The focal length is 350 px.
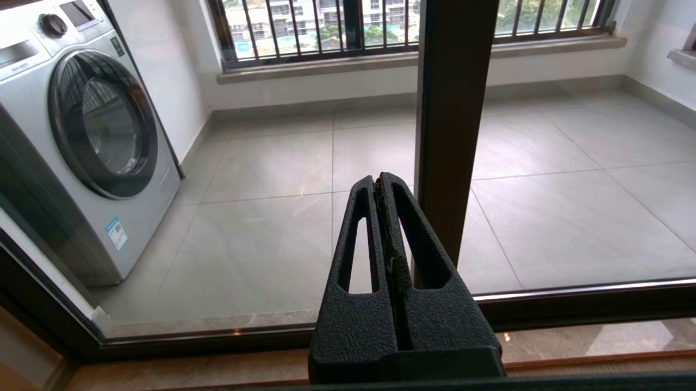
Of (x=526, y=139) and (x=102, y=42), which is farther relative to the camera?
(x=526, y=139)

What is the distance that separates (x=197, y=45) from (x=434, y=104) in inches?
68.95

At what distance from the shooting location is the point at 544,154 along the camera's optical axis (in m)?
1.625

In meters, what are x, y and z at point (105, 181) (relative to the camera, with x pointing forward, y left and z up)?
(1.085, 0.754, 0.050)

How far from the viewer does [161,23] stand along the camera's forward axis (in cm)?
153.2

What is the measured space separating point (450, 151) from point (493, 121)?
1433mm

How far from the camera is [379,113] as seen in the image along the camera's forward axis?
192.3 centimetres

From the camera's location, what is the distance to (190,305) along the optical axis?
1.152 meters

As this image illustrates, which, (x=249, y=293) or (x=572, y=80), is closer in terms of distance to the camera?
(x=249, y=293)

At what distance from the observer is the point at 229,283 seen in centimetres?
120.7

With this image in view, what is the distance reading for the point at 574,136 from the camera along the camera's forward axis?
5.566 ft

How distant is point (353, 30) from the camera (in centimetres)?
194.4

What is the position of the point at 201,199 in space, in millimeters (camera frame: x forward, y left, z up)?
(1514, 631, -8)

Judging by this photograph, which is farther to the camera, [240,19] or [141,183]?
[240,19]

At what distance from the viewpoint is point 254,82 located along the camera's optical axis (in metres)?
1.992

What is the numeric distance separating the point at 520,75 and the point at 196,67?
1818mm

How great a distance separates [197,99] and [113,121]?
74.8 cm
